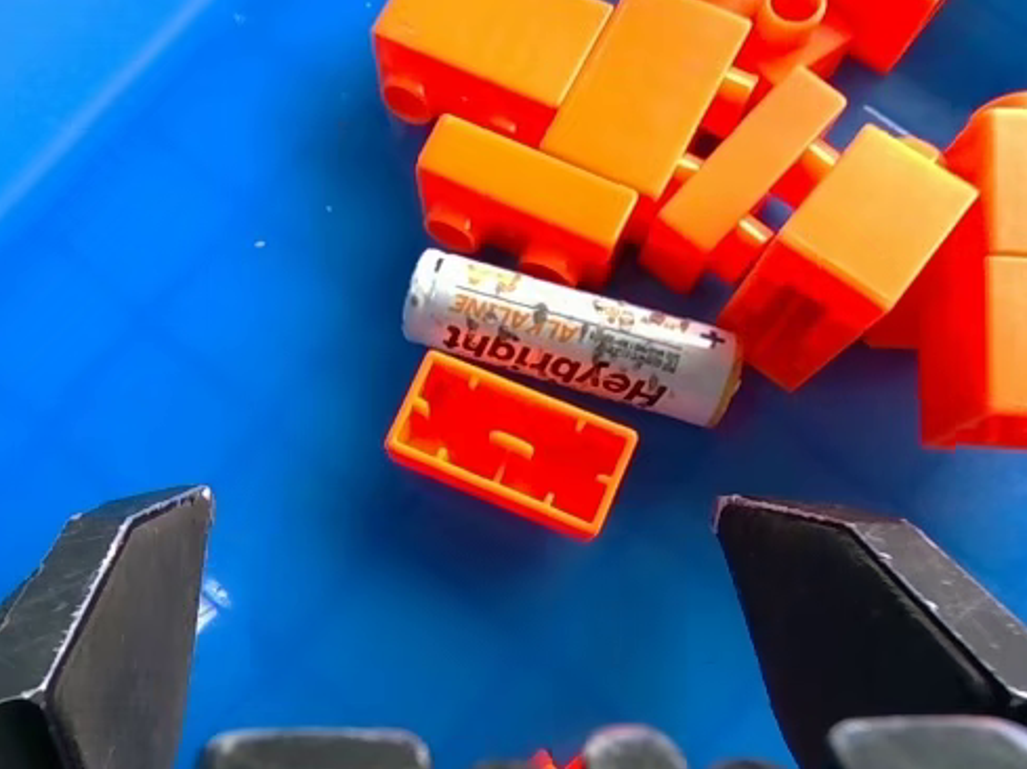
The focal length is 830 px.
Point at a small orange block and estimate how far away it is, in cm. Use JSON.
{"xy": [475, 431], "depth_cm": 11.6}
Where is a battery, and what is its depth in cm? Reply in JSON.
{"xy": [654, 362], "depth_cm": 11.3}
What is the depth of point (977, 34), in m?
0.131
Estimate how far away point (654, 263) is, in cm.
12.3
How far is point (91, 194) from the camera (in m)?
0.138
